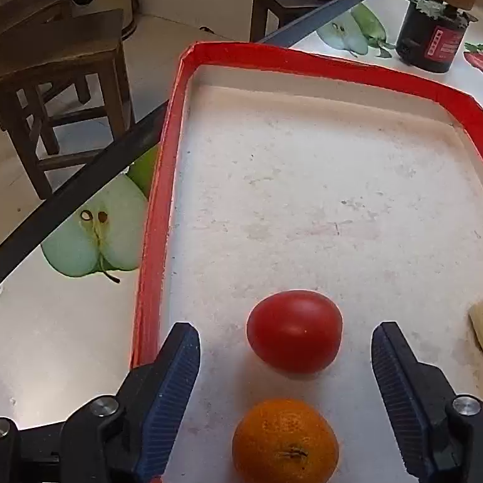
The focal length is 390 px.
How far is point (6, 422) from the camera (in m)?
0.063
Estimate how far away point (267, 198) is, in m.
0.190
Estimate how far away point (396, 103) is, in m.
0.252
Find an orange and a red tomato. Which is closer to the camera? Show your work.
Orange: at (284, 449), depth ≈ 10.2 cm
Red tomato: at (295, 327), depth ≈ 12.9 cm
Comparison: 10.2 < 12.9
Closer: orange
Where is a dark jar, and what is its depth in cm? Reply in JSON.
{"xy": [437, 19], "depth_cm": 28.0}
